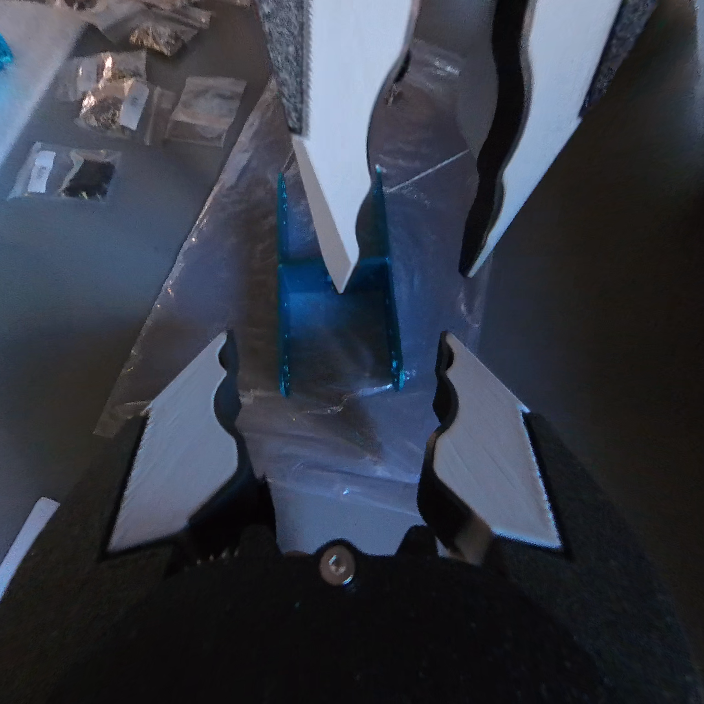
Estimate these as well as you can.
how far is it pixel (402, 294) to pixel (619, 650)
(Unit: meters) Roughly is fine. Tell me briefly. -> The estimated distance from pixel (619, 650) to pixel (402, 294) is 0.16 meters.
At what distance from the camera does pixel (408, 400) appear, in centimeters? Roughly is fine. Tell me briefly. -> The range from the camera to pixel (408, 400) is 16 centimeters.
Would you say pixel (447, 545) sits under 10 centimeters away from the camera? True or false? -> true
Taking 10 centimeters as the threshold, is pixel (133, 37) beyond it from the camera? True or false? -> true
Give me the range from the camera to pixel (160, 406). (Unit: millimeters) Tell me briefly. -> The distance between the lens and pixel (160, 406) is 87 millimeters.
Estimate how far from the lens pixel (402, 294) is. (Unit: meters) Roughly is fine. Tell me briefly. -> In this image, the depth of pixel (402, 294) is roughly 0.18 meters.
